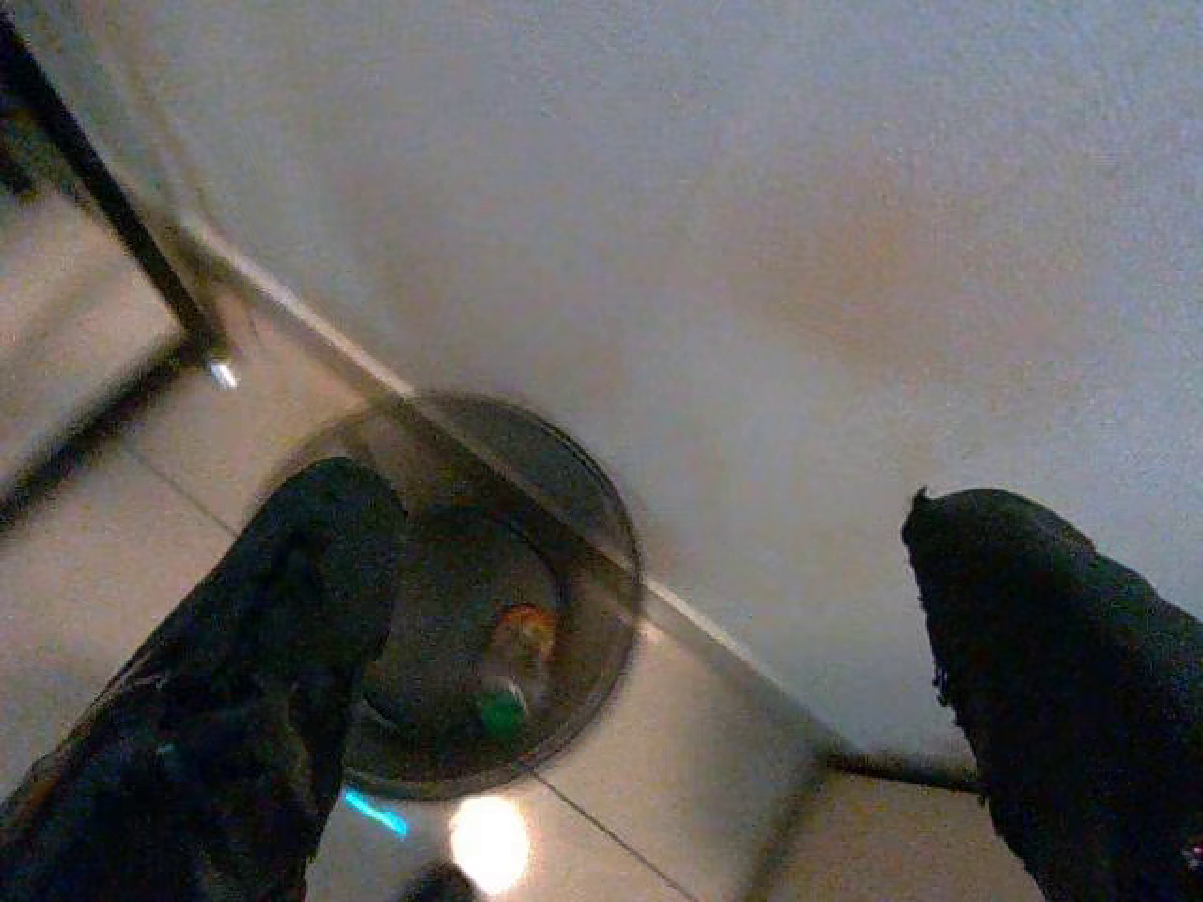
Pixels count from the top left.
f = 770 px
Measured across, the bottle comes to six centimetres.
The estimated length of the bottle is twelve centimetres.
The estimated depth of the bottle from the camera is sixty-six centimetres.
